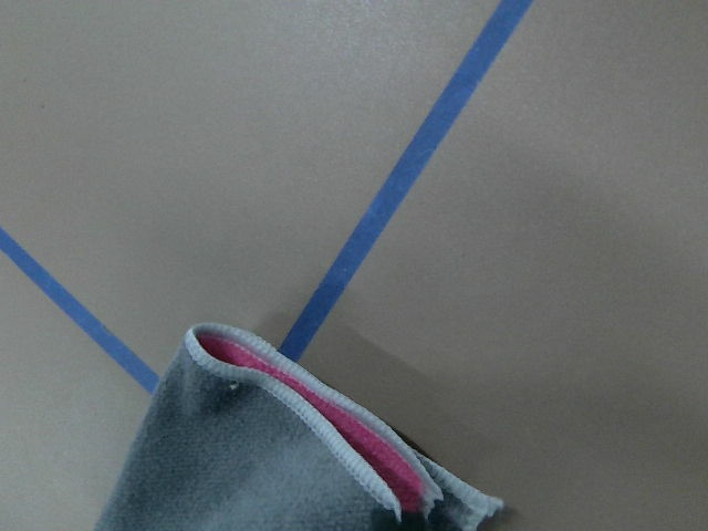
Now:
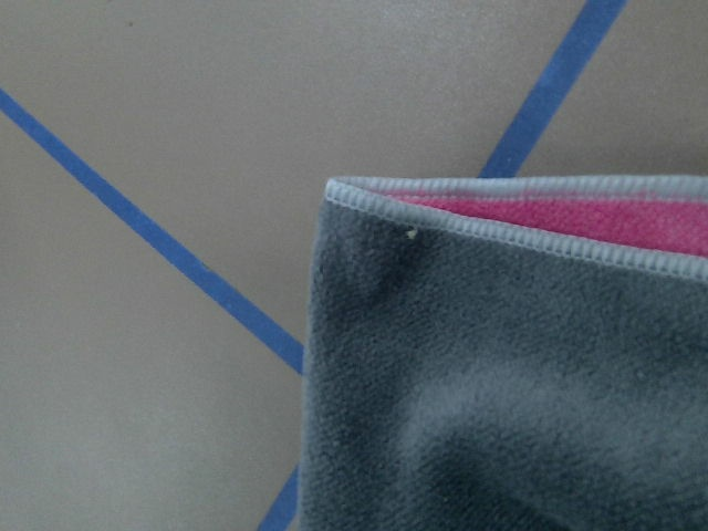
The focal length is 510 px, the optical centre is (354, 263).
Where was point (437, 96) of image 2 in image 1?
[294, 212]
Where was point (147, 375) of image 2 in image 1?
[55, 420]
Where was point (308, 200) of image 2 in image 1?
[193, 283]
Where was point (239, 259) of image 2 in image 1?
[136, 326]
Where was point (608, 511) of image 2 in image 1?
out of view
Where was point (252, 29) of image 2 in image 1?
[150, 131]
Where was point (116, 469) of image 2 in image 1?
[27, 500]
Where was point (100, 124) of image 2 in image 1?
[13, 192]
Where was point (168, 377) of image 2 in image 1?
[74, 423]
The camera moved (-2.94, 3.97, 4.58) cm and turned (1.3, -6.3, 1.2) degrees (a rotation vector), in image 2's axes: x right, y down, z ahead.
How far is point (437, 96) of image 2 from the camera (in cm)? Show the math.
Match in image 1: (294, 212)
Lens distortion: small
With the camera's turn undone = (294, 212) rotated by (-1.3, 6.3, -1.2) degrees = (349, 225)
Shift in y = 225 - 96 = 129 px
Pixels from centre = 225 - 263 = -38 px
Depth = (focal length × move down - pixels from centre × move ahead) / shift = (510 × 3.97 - (-38) × 4.58) / 129 = (2024.7 - (-174.04)) / 129 = 2198.74 / 129 = 17.0 cm
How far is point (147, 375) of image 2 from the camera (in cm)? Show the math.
Match in image 1: (55, 420)
Lens distortion: small
With the camera's turn undone = (55, 420) rotated by (-1.3, 6.3, -1.2) degrees = (127, 429)
Shift in y = 429 - 375 = 54 px
Pixels from centre = 429 - 263 = 166 px
Depth = (focal length × move down - pixels from centre × move ahead) / shift = (510 × 3.97 - 166 × 4.58) / 54 = (2024.7 - 760.28) / 54 = 1264.42 / 54 = 23.4 cm
